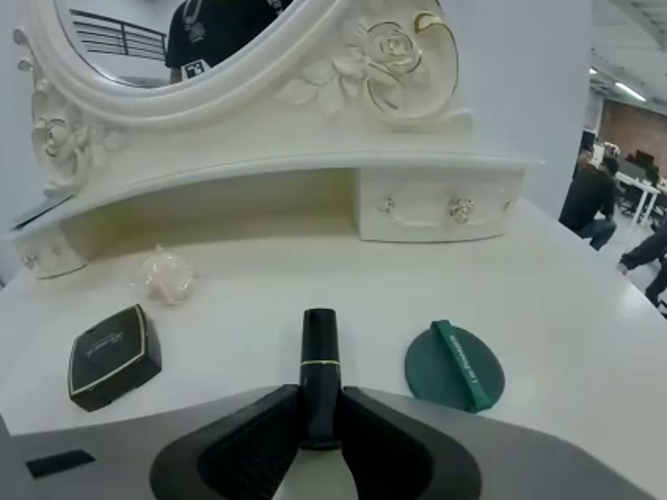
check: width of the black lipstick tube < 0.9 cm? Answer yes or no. no
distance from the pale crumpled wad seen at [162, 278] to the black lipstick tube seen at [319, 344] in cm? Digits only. 13.7
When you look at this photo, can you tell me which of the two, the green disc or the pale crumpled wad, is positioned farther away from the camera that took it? pale crumpled wad
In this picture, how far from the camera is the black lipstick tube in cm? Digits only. 12.5
